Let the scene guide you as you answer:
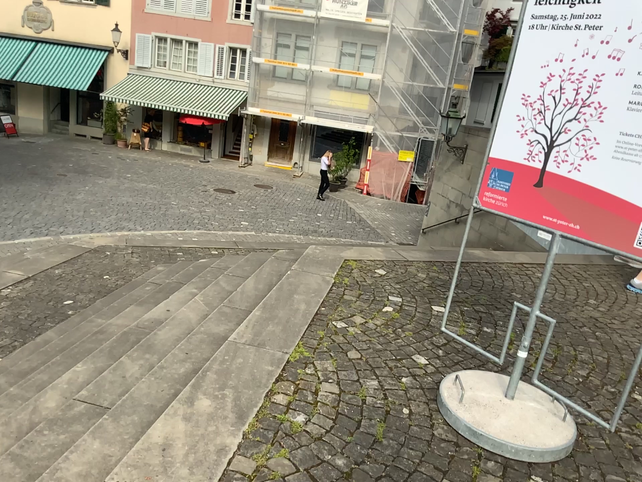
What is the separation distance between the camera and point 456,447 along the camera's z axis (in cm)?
235

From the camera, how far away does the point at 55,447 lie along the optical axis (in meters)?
2.30

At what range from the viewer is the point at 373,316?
3516 millimetres

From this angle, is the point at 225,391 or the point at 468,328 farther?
the point at 468,328

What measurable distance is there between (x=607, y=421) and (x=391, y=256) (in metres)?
2.43

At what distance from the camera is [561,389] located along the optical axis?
3.05 m

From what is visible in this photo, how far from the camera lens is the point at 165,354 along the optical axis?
318 centimetres

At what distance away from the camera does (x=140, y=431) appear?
2.27m

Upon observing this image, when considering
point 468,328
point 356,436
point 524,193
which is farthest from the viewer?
point 468,328

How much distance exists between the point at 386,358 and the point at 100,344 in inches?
80.5

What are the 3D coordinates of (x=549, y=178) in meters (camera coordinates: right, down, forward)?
(1.03, -0.28, 2.35)

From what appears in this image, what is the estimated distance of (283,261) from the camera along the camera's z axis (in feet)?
15.6

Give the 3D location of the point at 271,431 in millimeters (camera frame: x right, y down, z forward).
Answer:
(-185, 780, 2189)

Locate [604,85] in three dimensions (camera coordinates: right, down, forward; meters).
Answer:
(1.16, -0.63, 2.15)

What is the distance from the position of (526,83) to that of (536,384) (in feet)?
4.98

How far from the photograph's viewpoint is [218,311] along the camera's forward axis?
3.72 meters

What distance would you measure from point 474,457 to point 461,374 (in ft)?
1.61

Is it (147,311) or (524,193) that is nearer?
(524,193)

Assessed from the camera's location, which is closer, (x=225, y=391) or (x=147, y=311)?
(x=225, y=391)

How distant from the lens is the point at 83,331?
421 centimetres

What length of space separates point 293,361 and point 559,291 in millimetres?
2971

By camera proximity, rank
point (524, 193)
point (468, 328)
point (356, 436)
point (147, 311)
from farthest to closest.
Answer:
point (147, 311)
point (468, 328)
point (524, 193)
point (356, 436)

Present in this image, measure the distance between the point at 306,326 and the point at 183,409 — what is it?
1.09 meters
